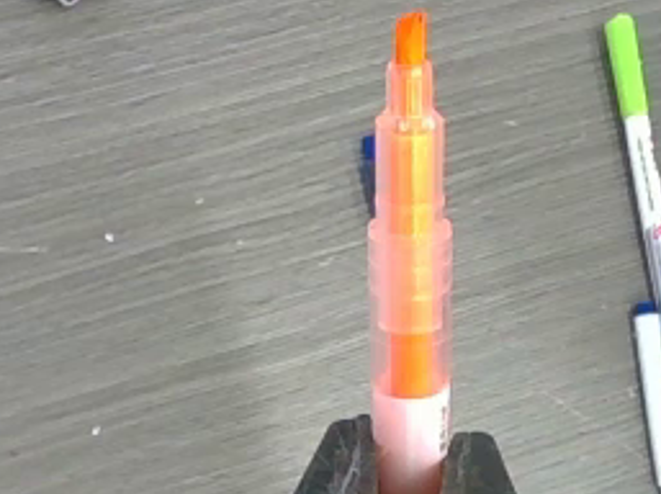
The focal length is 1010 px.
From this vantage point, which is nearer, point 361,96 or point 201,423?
point 201,423

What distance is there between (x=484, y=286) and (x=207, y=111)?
128 millimetres

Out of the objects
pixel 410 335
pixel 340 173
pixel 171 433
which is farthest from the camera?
pixel 340 173

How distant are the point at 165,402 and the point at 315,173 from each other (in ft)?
0.34

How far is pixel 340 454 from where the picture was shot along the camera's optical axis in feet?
0.42

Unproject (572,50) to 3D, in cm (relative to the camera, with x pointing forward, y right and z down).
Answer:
(41.4, 10.0, -8.0)

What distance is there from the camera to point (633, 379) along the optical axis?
0.38 meters

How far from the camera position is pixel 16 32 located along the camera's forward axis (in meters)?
0.41

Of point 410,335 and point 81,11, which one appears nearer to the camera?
point 410,335

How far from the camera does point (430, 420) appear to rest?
0.12m

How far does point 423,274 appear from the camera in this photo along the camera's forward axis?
113 millimetres

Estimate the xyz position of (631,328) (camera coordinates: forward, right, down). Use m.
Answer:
(0.388, 0.119, 0.032)

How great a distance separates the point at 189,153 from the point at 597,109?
0.17 m

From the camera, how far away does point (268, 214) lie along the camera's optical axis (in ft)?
1.29

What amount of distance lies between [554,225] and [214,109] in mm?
141

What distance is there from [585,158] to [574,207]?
0.02 meters

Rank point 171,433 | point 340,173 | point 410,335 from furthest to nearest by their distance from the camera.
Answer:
point 340,173, point 171,433, point 410,335

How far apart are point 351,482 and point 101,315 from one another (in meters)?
0.28

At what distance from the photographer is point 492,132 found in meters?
0.41

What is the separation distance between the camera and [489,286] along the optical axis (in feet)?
1.28

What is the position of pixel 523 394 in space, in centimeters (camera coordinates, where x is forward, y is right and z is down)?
(38.1, 7.4, 5.7)

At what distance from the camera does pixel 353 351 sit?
0.38 m

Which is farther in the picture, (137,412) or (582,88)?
(582,88)
